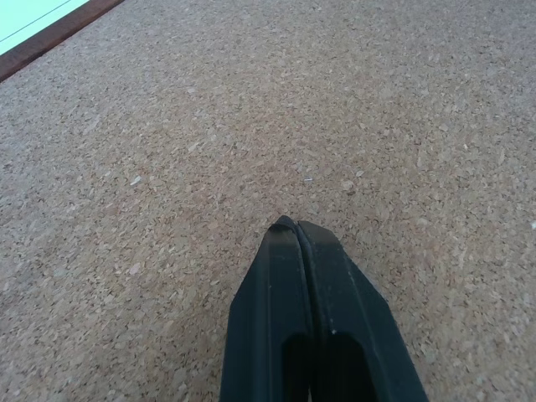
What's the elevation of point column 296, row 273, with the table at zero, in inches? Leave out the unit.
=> 1.1
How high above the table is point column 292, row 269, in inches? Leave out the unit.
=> 1.1
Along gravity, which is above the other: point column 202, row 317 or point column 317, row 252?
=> point column 317, row 252
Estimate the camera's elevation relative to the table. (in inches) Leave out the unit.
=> 3.8
